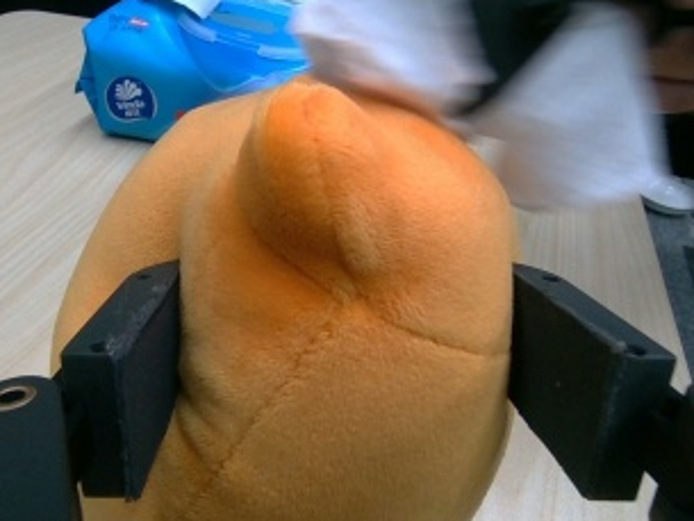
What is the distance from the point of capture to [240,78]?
27.4 cm

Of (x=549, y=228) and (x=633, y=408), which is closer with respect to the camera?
(x=633, y=408)

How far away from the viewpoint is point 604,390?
7.1cm

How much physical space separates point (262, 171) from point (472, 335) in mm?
40

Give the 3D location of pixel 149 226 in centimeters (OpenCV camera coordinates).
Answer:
(-3.7, -0.6, 8.9)

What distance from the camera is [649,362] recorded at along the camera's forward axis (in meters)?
0.07

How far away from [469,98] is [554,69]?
2.8 centimetres

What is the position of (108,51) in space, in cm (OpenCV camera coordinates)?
(-14.0, -12.3, 27.7)

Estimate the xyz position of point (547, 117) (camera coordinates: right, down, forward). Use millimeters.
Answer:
(43, -31, 113)

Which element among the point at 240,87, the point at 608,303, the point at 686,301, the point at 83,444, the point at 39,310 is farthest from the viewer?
the point at 686,301

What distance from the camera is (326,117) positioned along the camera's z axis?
69 mm

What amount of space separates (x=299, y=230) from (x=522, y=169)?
0.07 meters

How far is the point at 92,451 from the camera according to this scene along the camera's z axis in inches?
2.45

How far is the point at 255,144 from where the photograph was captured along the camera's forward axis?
71 mm

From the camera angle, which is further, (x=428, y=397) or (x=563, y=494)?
(x=563, y=494)

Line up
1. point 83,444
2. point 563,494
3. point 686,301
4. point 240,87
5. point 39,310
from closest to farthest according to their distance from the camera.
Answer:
point 83,444, point 563,494, point 39,310, point 240,87, point 686,301

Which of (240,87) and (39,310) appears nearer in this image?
(39,310)

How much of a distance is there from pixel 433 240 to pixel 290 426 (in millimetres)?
35

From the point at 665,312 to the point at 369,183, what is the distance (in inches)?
8.95

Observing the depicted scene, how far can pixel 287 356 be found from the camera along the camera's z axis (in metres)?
0.07

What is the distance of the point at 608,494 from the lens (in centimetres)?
7.4

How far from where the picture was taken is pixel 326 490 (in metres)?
0.07

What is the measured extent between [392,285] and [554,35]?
0.07m
